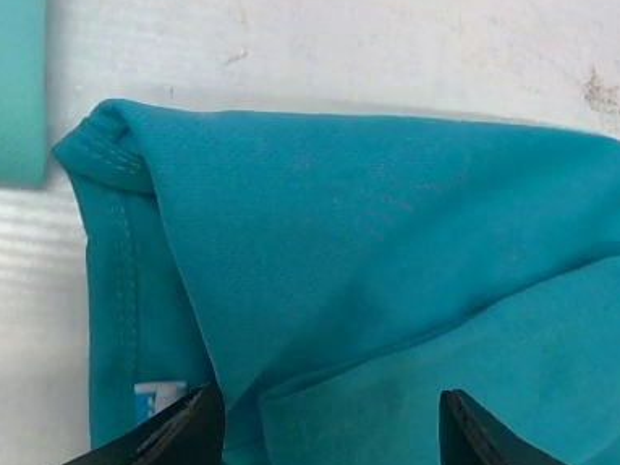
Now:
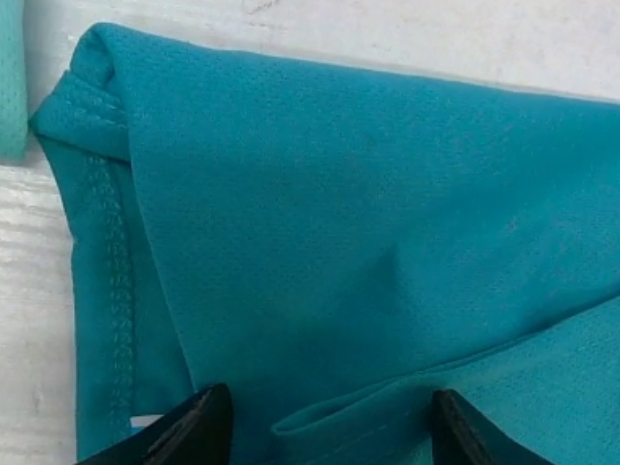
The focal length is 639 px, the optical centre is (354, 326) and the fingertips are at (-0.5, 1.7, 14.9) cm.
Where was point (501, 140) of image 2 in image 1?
[445, 166]
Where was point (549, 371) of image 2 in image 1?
[486, 347]
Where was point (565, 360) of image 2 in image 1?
[498, 337]
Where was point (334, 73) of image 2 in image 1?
[309, 121]
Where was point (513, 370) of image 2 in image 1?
[458, 346]
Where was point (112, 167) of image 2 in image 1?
[123, 196]
